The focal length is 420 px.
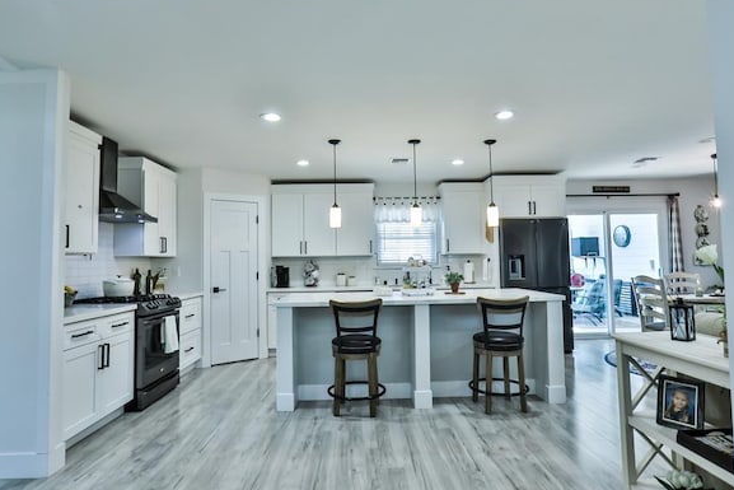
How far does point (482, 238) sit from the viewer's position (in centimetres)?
613

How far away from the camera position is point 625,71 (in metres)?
2.80

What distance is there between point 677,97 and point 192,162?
4.87 metres

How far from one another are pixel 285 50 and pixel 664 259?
6.80m

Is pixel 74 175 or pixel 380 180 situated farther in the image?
pixel 380 180

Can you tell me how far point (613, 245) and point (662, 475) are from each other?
493 centimetres

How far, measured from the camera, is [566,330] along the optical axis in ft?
18.5

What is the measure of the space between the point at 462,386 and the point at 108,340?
3.09 m

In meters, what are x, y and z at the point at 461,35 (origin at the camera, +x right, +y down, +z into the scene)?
(0.52, -1.16, 2.29)

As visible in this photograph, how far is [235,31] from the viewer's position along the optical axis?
2.21 meters

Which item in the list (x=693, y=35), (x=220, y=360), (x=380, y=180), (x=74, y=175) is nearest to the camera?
(x=693, y=35)

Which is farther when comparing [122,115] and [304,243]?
[304,243]

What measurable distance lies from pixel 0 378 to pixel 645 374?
364cm

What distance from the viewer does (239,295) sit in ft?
18.0

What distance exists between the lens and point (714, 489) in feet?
5.74

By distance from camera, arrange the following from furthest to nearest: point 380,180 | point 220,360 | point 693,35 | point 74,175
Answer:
point 380,180
point 220,360
point 74,175
point 693,35

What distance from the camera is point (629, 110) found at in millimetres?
3522

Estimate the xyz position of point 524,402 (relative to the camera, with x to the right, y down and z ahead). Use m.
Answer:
(1.32, 1.33, 3.53)

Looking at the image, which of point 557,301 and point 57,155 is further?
point 557,301

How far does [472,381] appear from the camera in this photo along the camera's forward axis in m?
3.85

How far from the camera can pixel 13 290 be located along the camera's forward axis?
8.37 ft

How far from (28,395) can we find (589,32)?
153 inches

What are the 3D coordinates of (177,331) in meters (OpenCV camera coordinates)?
(-1.97, 0.90, 4.30)
